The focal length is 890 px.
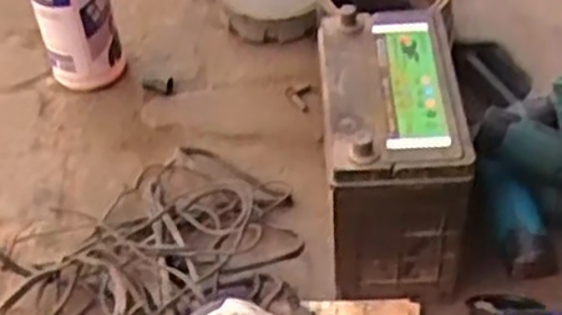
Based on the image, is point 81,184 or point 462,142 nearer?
point 462,142

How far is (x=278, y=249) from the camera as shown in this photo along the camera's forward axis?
35.85 inches

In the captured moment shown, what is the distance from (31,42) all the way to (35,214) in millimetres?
261

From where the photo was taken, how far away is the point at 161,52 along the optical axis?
3.616 ft

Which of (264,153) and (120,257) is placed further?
(264,153)

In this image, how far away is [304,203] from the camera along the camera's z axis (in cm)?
91.9

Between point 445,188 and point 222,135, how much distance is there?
34.4 centimetres

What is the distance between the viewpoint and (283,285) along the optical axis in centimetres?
85.6

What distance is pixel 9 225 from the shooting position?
3.121 feet

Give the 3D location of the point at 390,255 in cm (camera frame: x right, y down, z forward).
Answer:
(10.1, 9.1, 82.7)

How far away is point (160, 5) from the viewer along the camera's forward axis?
1135 mm

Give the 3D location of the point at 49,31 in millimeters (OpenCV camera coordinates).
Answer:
(-262, -142, 1001)

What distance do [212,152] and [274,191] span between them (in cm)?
10.1

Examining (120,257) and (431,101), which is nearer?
(431,101)

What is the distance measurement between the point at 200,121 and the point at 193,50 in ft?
0.364

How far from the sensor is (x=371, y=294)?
0.863 metres

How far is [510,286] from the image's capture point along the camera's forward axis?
0.876 metres

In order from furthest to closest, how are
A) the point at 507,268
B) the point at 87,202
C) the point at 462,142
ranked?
1. the point at 87,202
2. the point at 507,268
3. the point at 462,142

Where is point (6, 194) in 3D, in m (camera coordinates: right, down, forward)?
(-0.304, 0.041, 0.978)

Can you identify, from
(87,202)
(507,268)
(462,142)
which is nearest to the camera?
(462,142)

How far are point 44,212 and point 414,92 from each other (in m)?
0.422

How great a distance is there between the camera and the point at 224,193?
93.2 centimetres

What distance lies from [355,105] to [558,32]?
39.6 centimetres
